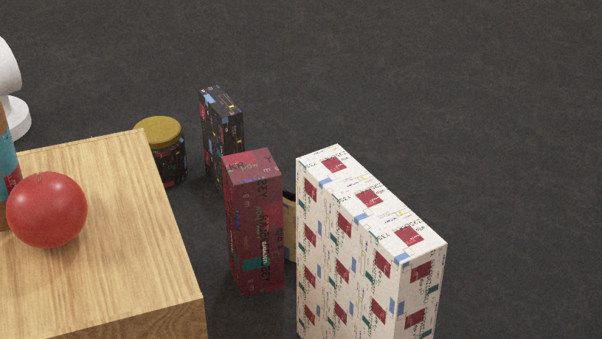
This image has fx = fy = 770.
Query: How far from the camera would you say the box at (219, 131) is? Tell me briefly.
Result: 118.3 cm from the camera.
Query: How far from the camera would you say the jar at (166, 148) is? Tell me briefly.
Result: 124.1 cm from the camera.
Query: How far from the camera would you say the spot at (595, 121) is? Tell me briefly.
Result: 144.5 cm from the camera.
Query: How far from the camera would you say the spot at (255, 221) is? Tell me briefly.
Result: 101.3 cm from the camera.
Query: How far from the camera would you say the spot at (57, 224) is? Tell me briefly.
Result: 77.3 cm from the camera.
